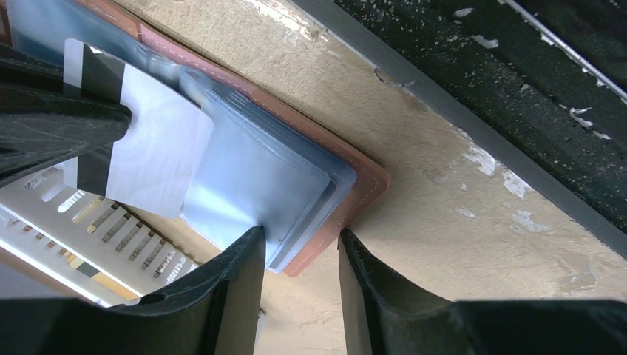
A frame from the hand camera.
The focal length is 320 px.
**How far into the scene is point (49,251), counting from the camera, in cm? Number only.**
24.4

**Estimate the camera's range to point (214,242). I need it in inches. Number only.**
6.7

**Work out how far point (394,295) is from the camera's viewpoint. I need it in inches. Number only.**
2.8

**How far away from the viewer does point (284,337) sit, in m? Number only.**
0.296

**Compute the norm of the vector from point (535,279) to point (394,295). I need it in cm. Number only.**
9.5

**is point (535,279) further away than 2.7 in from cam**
Yes

